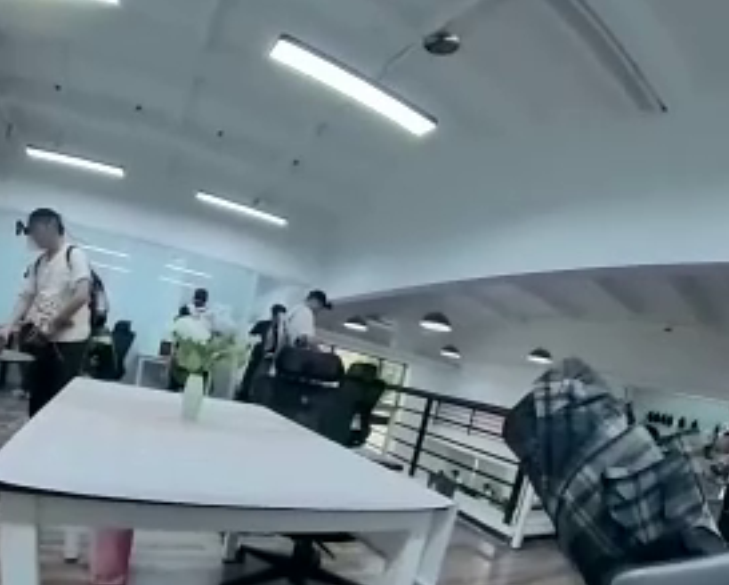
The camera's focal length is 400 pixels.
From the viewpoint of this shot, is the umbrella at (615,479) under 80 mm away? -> No
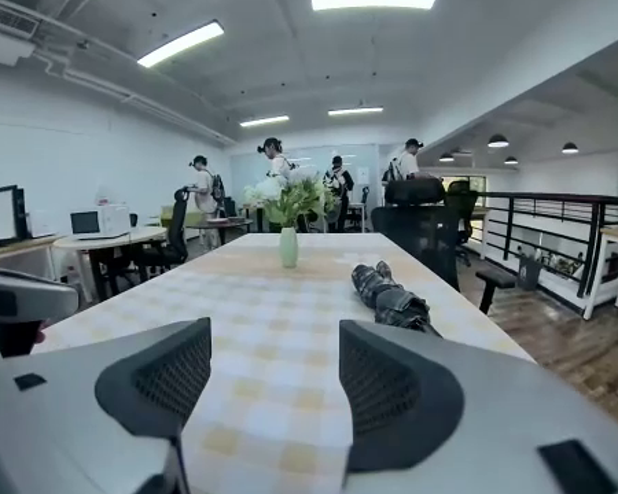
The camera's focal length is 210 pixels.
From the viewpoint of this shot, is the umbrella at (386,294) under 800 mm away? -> Yes
